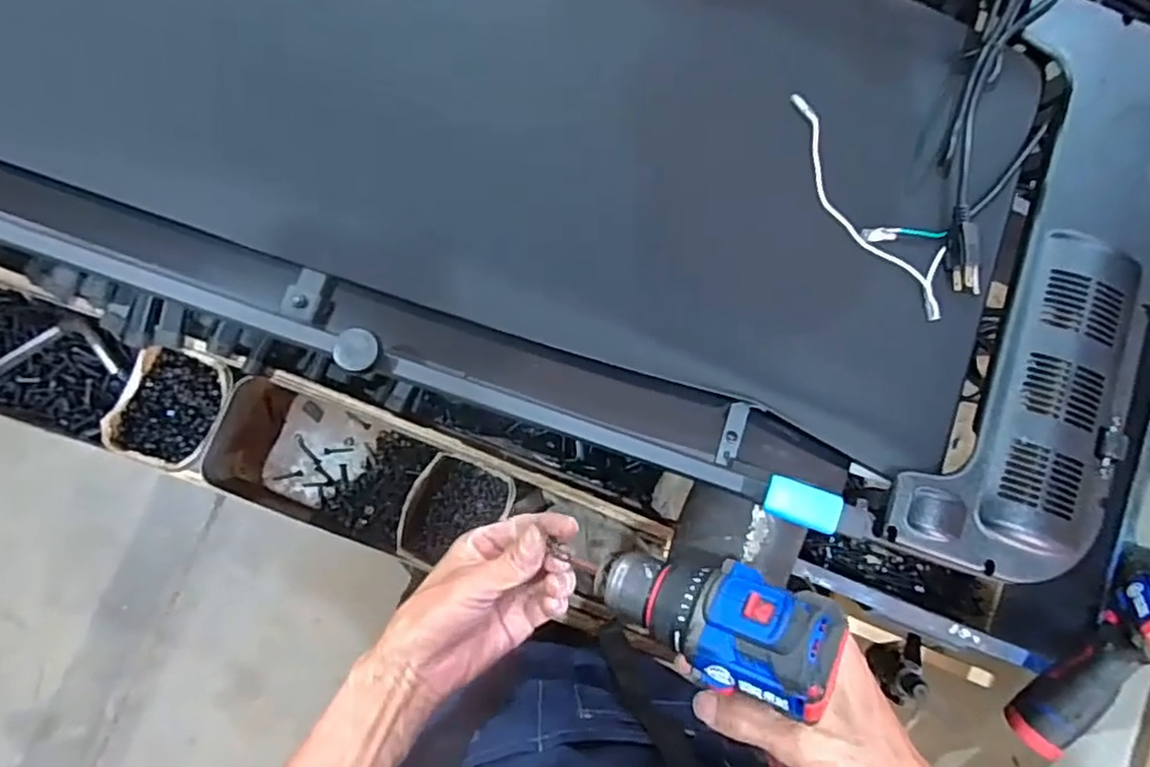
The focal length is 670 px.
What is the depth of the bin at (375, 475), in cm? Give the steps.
Opposite edges: (218, 424), (404, 500)
Real span ≈ 22.9 cm
Span in pixels = √((404 - 218)² + (500 - 424)²) = 201 px
Depth = focal length · real span / span in pixels = 670 · 22.9 / 201 = 76.3 cm
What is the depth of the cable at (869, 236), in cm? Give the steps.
Opposite edges: (792, 94), (937, 320)
Real span ≈ 21.7 cm
Span in pixels = √((937 - 792)² + (320 - 94)²) = 269 px
Depth = focal length · real span / span in pixels = 670 · 21.7 / 269 = 54.0 cm
